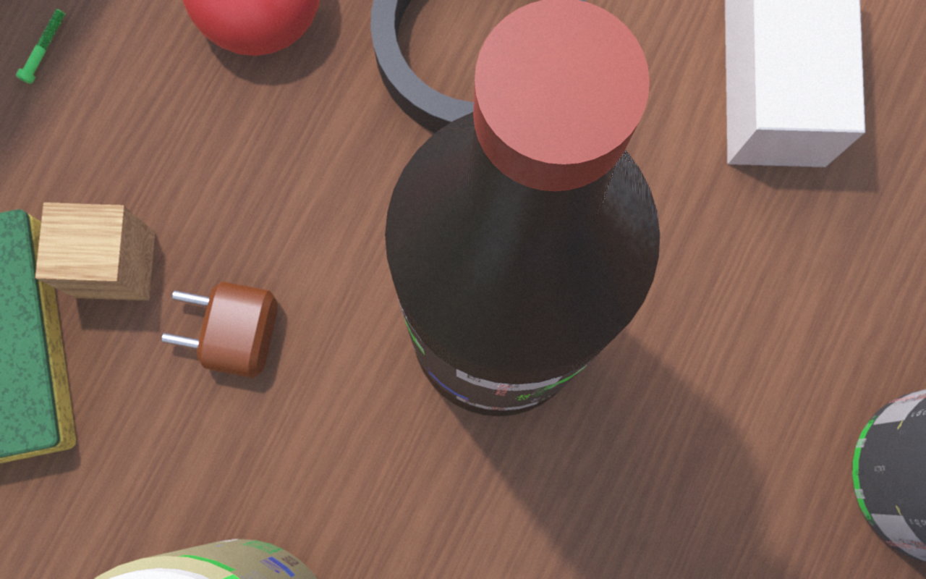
Between the bottle @ (528, 213) and the plug @ (231, 328), the greater distance from the camera belongs to the plug.
Comparing how far point (561, 308) and the bolt @ (40, 48) are from the camera, the farther is the bolt @ (40, 48).
Looking at the block @ (95, 251) and point (617, 87), the one further back is the block @ (95, 251).
From where the picture was taken, point (642, 265) is about 285 mm away.
In camera coordinates, point (904, 509) has a depth of 418 mm.
Along the camera's viewing axis, point (127, 284) is 452 mm out.
Measured from the camera, point (881, 412) is 464 mm away.
Seen from the camera, point (277, 435) lies at a depth of 473 mm.
